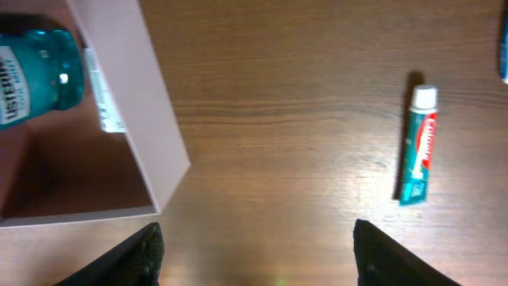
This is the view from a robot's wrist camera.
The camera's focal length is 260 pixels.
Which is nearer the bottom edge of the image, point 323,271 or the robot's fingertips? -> point 323,271
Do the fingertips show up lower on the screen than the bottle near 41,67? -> yes
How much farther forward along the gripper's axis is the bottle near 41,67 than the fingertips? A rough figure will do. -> about 6in
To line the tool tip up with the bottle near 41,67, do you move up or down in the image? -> up
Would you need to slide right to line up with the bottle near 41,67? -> no
